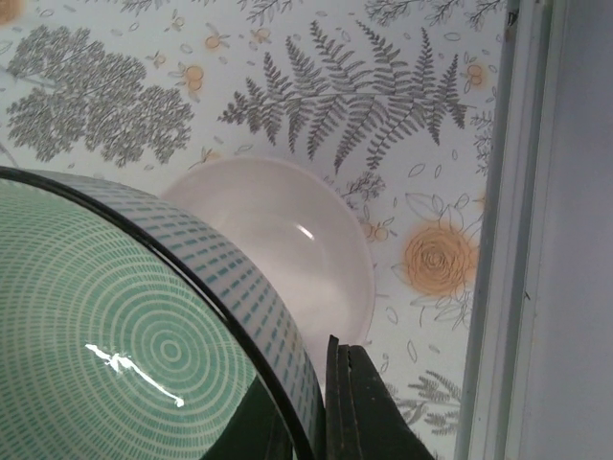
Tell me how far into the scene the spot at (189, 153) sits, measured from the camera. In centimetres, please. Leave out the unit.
26.0
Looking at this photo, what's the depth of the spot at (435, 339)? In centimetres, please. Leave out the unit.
25.2
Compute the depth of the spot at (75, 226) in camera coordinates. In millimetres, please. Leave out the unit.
105
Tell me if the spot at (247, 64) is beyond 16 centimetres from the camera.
yes
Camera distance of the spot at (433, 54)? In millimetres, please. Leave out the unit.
269
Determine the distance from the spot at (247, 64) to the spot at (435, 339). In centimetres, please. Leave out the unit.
21.0
